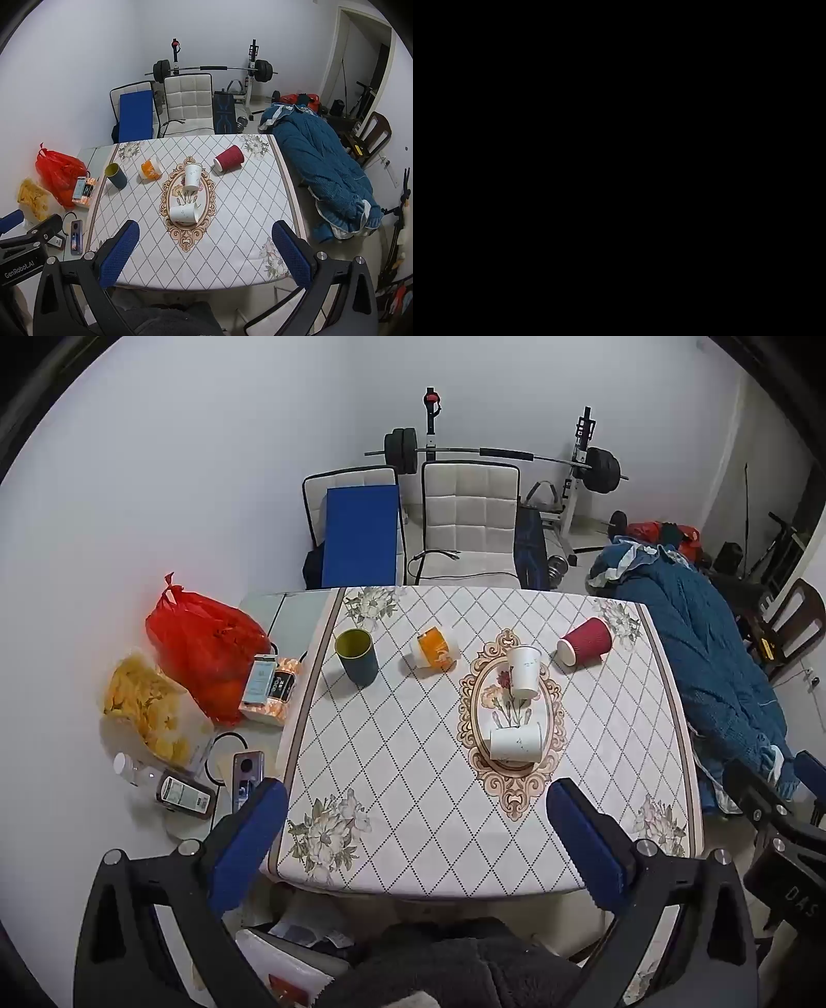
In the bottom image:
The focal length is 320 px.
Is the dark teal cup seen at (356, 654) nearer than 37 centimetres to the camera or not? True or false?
false
